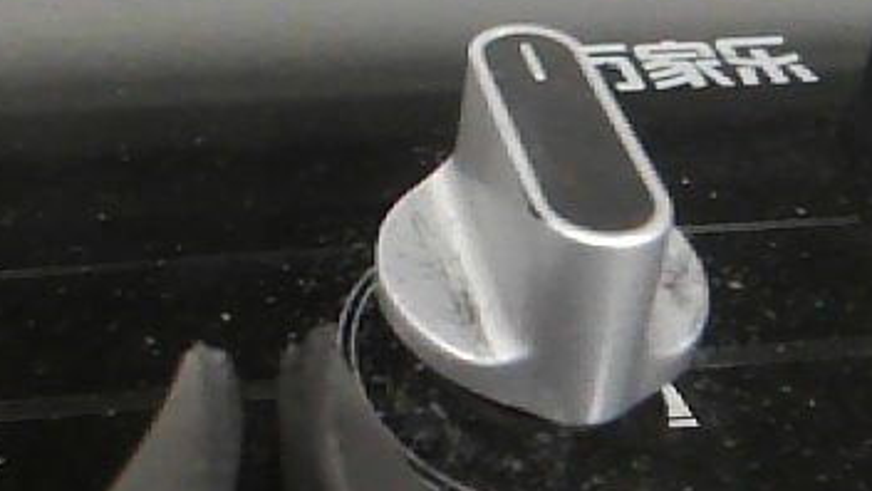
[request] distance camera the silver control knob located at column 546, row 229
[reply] Seen from the camera, the silver control knob located at column 546, row 229 lies at a depth of 140 mm.
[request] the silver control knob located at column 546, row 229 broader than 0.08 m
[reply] nope
